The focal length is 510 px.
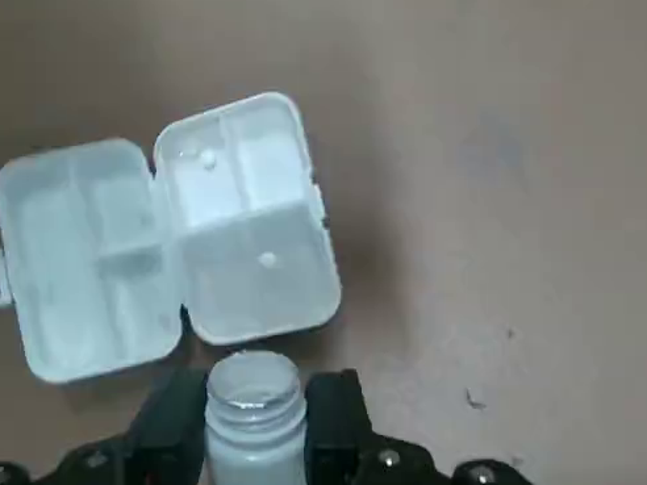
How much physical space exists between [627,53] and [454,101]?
8.4cm

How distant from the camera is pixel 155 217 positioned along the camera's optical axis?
24.4 cm

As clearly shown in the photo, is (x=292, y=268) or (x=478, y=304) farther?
(x=478, y=304)

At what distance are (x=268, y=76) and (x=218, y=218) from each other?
7.8 cm

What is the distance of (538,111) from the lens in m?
0.251

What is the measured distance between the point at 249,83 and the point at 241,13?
3.7 cm

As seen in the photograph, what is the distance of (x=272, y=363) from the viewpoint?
136 mm

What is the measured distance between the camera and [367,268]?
254 mm

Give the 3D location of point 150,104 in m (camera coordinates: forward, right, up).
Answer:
(0.259, -0.091, 0.072)

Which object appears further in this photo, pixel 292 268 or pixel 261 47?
pixel 261 47

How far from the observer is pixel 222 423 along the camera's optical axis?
4.77 inches

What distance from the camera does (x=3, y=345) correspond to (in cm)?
26.1

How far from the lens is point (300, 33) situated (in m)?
0.256

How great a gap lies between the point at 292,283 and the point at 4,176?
149 mm

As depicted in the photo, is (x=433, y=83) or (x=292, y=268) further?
(x=433, y=83)

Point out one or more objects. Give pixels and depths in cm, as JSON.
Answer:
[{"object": "medicine box", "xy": [250, 245], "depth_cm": 23.5}, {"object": "uncapped medicine bottle", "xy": [251, 442], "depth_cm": 11.9}]

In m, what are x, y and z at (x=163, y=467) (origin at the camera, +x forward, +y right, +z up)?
(0.108, -0.034, -0.048)

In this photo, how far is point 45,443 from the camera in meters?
0.260
